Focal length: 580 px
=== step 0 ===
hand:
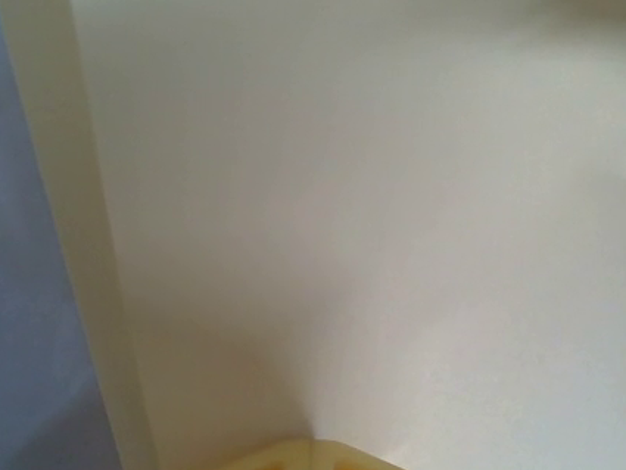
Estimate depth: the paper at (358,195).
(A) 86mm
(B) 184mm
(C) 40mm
(A) 86mm

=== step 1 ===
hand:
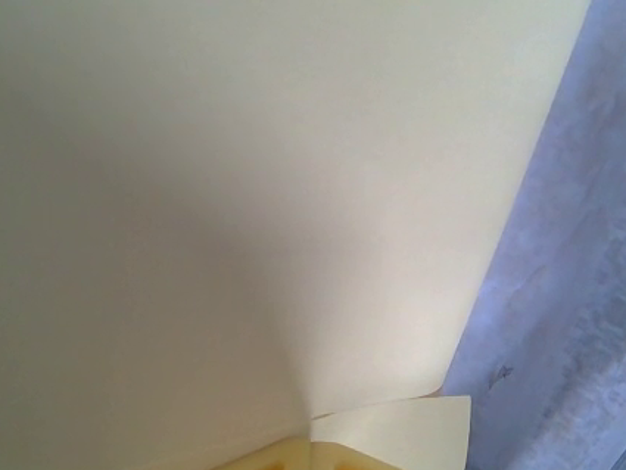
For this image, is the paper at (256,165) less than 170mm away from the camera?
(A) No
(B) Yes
(B) Yes

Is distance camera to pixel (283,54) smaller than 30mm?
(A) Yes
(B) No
(B) No

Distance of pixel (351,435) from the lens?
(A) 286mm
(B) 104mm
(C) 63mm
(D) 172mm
(B) 104mm

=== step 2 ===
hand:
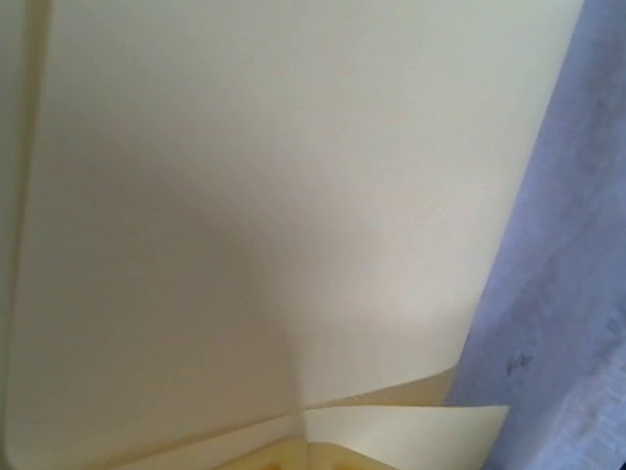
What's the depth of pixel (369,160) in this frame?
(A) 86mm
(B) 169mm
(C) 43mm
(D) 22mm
(A) 86mm

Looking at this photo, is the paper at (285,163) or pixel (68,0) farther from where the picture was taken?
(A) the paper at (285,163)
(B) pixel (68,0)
(A) the paper at (285,163)

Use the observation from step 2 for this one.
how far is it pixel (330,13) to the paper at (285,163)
19mm

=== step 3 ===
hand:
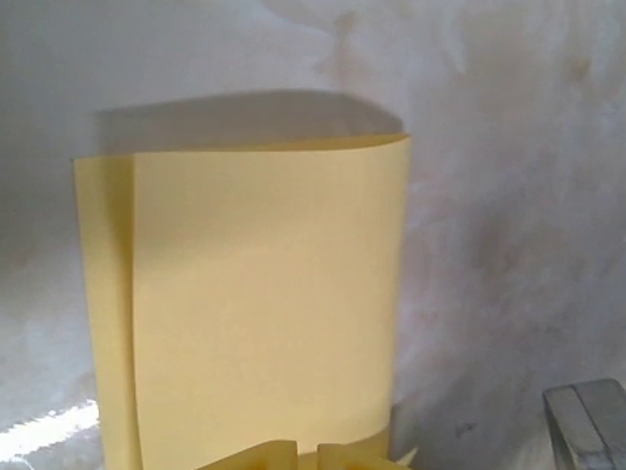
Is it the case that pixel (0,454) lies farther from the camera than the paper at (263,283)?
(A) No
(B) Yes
(A) No

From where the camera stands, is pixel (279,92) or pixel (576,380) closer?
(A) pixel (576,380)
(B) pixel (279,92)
(B) pixel (279,92)

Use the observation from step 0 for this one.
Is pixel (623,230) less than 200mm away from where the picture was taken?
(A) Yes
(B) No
(A) Yes

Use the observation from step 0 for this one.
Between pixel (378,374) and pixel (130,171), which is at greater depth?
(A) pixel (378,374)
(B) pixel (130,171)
(A) pixel (378,374)

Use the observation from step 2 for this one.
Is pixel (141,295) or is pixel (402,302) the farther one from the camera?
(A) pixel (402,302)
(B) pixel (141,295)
(A) pixel (402,302)

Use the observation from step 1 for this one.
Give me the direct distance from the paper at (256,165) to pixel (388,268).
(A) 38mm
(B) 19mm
(A) 38mm

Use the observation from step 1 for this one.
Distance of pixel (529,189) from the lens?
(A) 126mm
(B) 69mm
(A) 126mm

